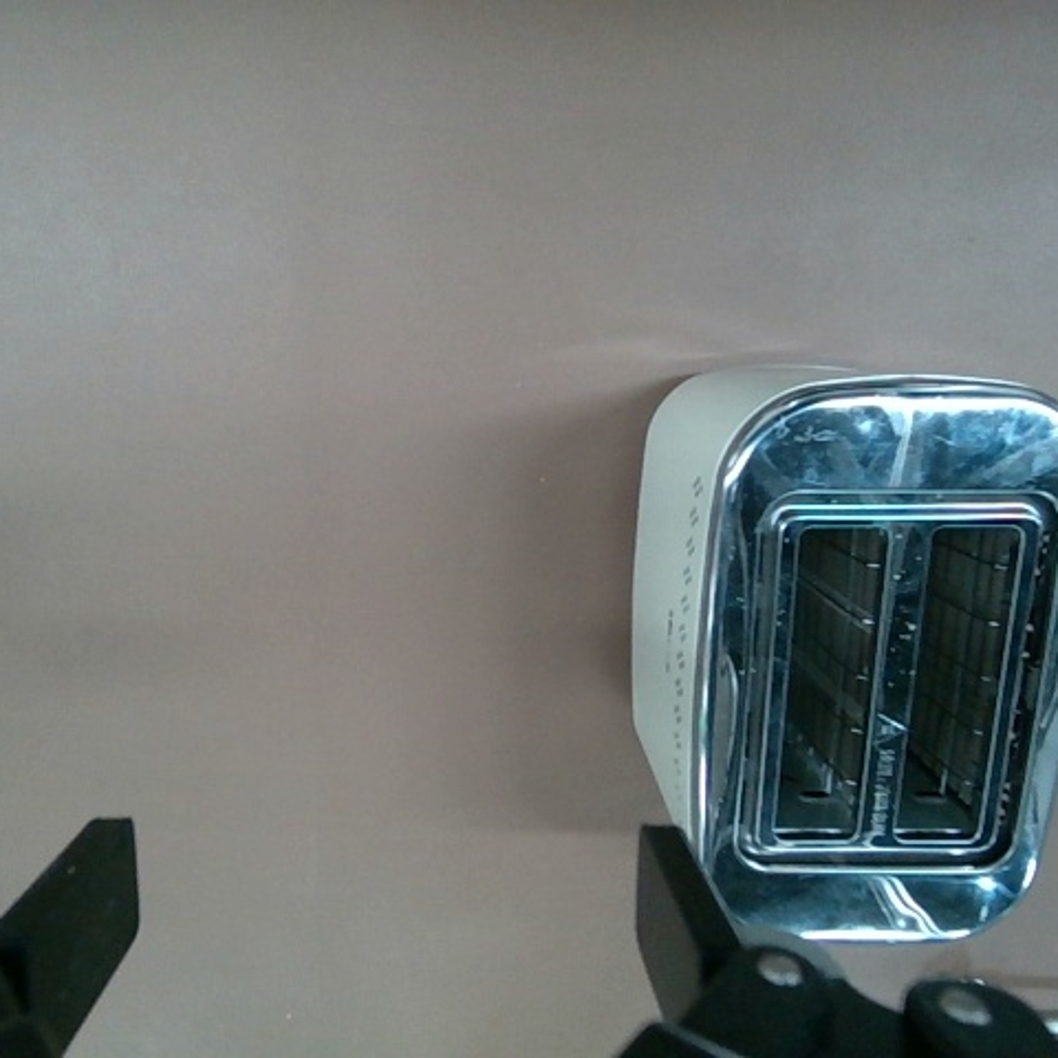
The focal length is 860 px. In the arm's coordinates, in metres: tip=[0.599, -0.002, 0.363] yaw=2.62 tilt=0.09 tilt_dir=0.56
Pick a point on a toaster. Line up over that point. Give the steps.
Toaster: pixel (865, 545)
Spot straight below the gripper: (452, 515)
Gap right in the picture ≈ 0.176 m
Gap up in the picture ≈ 0.015 m (measured in the arm's xy plane; from this camera angle, the point appears below the landing spot)
Picture right, in the arm's axes = (cos(yaw), sin(yaw)) = (cos(2.62), sin(2.62)) = (-0.867, 0.498)
Picture up, in the arm's axes = (-sin(yaw), cos(yaw)) = (-0.498, -0.867)
Move = gap right * picture right + gap up * picture up = 0.176 * (-0.867, 0.498) + 0.015 * (-0.498, -0.867) = (-0.160, 0.075) m
Goal = tip + move = (0.599, -0.002) + (-0.160, 0.075) = (0.439, 0.073) m
Length of the move = sqrt((-0.160)^2 + 0.075^2) = 0.177 m
Lined up to begin with (within 0.02 m)? 0.177 >= 0.02, so no
